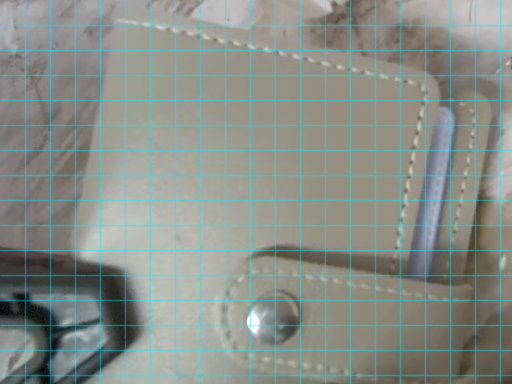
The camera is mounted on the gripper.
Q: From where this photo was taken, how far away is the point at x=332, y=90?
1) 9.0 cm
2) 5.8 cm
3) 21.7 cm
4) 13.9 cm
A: 1)
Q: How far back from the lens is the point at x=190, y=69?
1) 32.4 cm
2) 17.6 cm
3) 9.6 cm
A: 3)
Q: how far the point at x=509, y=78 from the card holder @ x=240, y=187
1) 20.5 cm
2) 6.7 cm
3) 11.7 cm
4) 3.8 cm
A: 2)
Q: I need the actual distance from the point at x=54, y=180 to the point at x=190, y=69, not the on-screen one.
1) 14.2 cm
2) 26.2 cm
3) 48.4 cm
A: 1)
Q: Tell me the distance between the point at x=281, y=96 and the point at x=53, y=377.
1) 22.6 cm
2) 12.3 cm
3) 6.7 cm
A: 3)
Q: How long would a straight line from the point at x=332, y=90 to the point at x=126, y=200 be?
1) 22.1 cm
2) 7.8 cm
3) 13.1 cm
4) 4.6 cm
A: 4)
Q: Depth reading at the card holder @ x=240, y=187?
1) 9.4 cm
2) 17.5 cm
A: 1)
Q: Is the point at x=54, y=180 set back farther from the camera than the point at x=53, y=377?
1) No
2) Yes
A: 2)
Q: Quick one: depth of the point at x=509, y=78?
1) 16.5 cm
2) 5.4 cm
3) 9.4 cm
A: 3)
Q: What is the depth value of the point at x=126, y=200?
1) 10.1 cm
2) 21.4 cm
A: 1)
